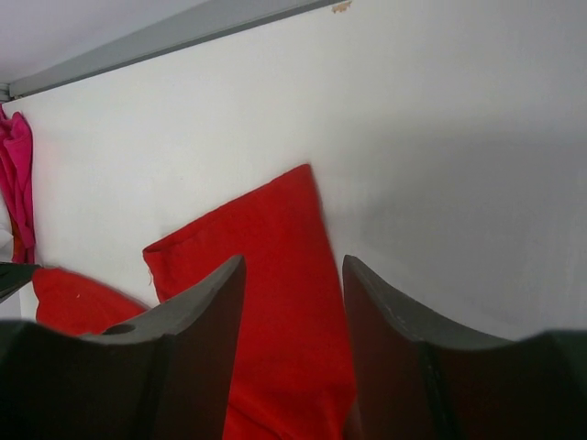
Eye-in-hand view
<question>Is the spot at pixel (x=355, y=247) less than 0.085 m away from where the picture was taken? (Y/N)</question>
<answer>N</answer>
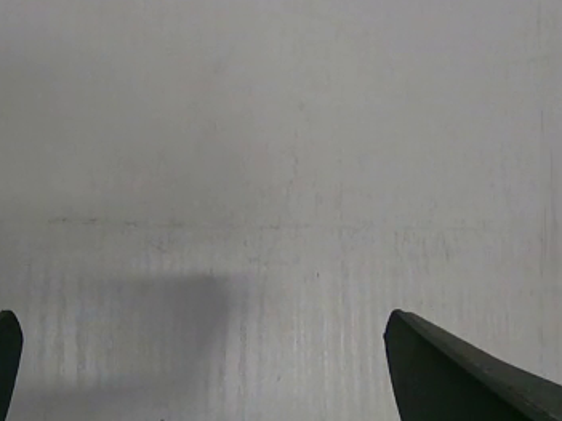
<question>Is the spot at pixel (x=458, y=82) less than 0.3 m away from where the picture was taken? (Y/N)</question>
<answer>Y</answer>
